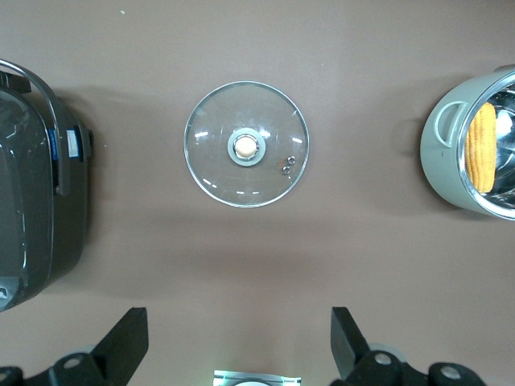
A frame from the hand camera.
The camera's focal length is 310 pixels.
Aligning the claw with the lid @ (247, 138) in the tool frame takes 13 millimeters left and 130 millimeters up.
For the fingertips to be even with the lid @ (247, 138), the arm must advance 406 millimeters.
